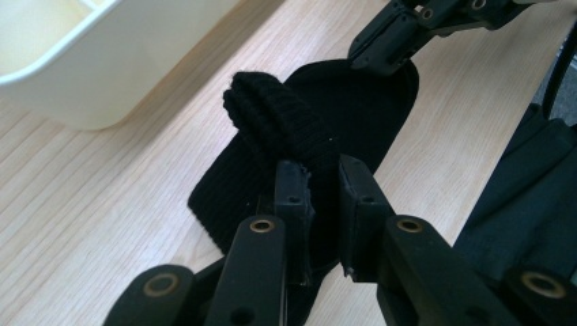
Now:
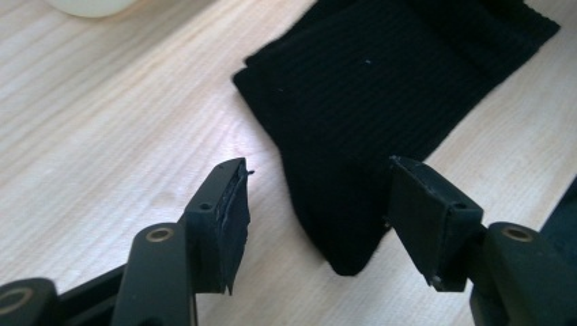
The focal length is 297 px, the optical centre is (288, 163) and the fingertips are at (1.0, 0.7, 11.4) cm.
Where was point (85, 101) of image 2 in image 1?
[104, 195]
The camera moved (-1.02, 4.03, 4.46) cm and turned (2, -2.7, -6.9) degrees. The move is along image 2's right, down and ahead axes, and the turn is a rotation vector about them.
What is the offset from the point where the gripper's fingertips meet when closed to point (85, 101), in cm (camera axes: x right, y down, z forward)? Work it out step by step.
Same point in image 1: (104, 195)
Lens distortion: small
Without the rotation = (104, 195) rotated by (-2, 2.7, 6.9) degrees = (119, 183)
Shift in y = 183 - 101 = 82 px
Pixels from centre = 183 - 163 = 20 px
Depth = (focal length * move down - pixels from centre * move ahead) / shift = (297 * 4.03 - 20 * 4.46) / 82 = (1196.91 - 89.2) / 82 = 1107.71 / 82 = 13.5 cm
Right of the camera: about -9.4 cm
Down from the camera: about -2.9 cm
Offset = (right, down, depth) - fingertips = (-9.4, -2.9, 13.5) - (1.0, 0.7, 11.4) = (-10.4, -3.6, 2.1) cm
Between the fingers? no
